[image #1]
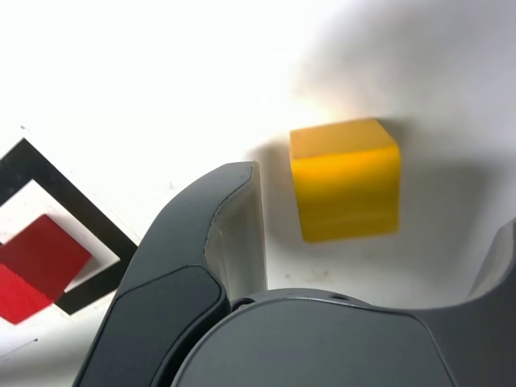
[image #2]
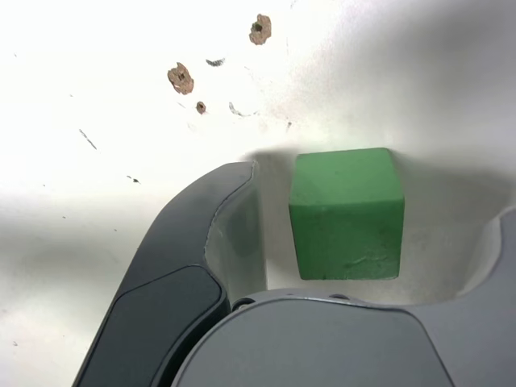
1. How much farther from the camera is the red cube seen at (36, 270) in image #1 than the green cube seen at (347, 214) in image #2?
6.3 cm
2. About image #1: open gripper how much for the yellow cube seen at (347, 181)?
4.1 cm
